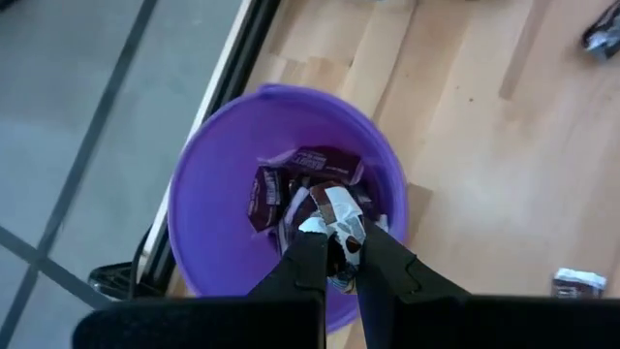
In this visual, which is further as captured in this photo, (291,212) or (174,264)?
(174,264)

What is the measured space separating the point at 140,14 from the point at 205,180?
1.580 m

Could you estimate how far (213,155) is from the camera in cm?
21.6

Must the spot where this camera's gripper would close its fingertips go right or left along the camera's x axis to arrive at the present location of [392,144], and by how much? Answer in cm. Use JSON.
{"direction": "right", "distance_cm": 6.3}

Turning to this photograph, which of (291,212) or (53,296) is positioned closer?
(291,212)

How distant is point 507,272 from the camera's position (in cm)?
25.4

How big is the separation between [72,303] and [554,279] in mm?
1734

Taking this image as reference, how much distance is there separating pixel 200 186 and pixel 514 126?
25.8 cm

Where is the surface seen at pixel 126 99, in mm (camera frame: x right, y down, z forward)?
(-830, -348, 1387)

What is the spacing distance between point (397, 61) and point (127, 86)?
57.42 inches

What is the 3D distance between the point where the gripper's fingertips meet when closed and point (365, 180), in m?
0.136

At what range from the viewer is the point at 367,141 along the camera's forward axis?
19.6 centimetres

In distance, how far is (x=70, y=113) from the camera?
1455 millimetres

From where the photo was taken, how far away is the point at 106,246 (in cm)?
134.2

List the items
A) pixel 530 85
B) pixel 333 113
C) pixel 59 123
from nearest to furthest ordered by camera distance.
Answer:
pixel 333 113, pixel 530 85, pixel 59 123

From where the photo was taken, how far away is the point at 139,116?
1.361 meters

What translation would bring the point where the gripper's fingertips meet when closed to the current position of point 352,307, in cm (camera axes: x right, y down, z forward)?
(1.2, 5.4, 6.6)

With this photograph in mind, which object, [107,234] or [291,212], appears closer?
[291,212]

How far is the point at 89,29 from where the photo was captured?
1.475 meters

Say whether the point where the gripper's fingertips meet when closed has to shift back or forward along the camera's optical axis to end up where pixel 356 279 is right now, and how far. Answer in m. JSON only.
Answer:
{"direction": "back", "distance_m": 0.022}

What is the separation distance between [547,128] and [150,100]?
1448 millimetres

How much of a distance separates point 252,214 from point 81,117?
5.187 feet

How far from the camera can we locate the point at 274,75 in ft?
1.040

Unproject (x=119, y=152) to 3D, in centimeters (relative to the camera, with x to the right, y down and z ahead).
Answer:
(-84.9, -10.9, 136.9)

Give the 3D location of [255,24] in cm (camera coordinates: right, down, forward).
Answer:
(-5.7, -15.2, 31.2)

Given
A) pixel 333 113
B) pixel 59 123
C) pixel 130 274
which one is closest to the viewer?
pixel 333 113

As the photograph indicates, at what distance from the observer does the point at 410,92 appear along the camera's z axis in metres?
0.286
